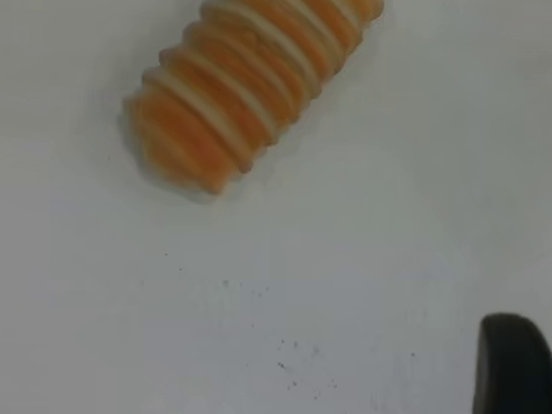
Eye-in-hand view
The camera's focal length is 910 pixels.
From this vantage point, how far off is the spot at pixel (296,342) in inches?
13.4 inches.
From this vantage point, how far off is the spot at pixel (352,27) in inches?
13.0 inches.
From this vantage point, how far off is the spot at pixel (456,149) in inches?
14.9 inches.
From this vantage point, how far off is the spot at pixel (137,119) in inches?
12.7 inches.
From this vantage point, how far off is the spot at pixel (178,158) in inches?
12.6 inches.
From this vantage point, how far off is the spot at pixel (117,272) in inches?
13.4 inches.
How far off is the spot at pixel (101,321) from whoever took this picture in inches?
It's 13.1 inches away.
